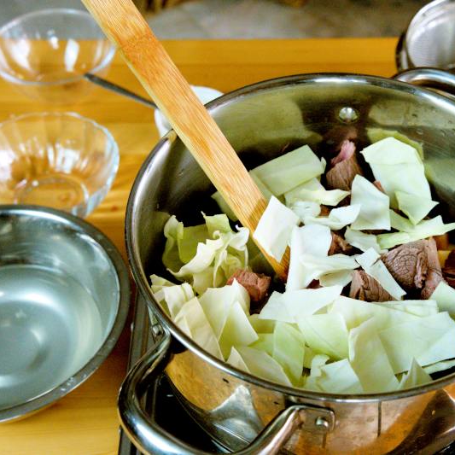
the beef chunk near (415, 266) depth estimate:
76.1 centimetres
the cabbage leaf piece near (420, 231) camera depth:
80.1 centimetres
the beef chunk near (415, 266) grasp width:
4.2 centimetres
distance from camera to the chopped cabbage near (289, 170):
82.0 centimetres
